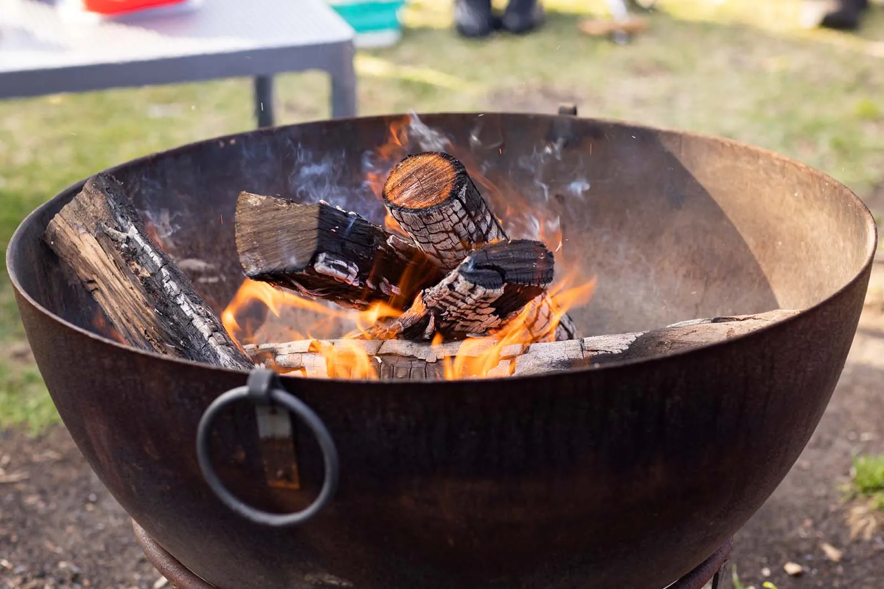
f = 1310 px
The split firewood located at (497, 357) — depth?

110.7 cm from the camera.

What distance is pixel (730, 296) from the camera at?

Somewhere near 127.2 cm.

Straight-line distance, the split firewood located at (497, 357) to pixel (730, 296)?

~29.1 cm

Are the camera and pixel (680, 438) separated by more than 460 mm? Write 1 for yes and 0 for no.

1

